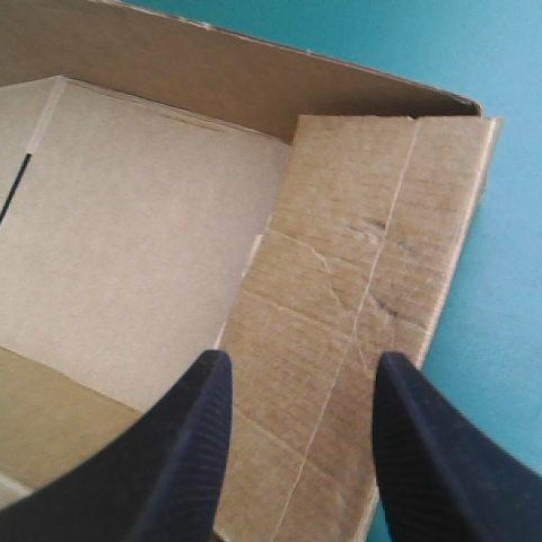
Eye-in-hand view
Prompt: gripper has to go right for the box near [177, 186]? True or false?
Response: False

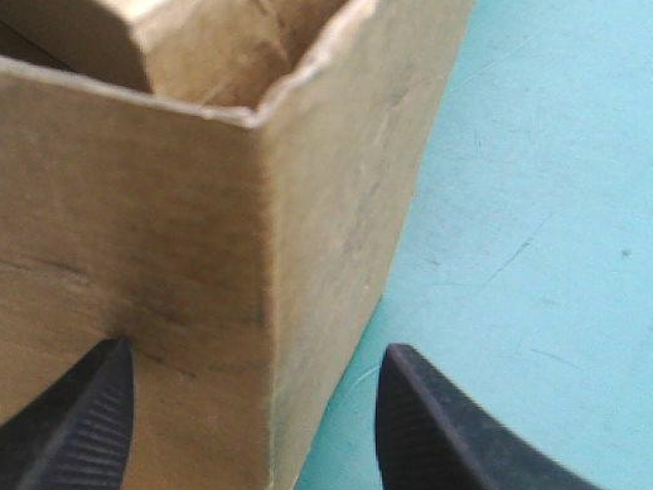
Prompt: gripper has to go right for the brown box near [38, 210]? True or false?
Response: False

